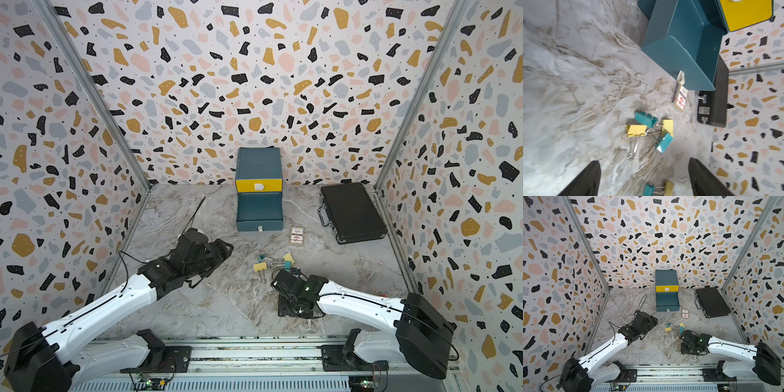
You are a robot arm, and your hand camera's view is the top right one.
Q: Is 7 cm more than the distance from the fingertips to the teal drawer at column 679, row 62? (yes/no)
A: No.
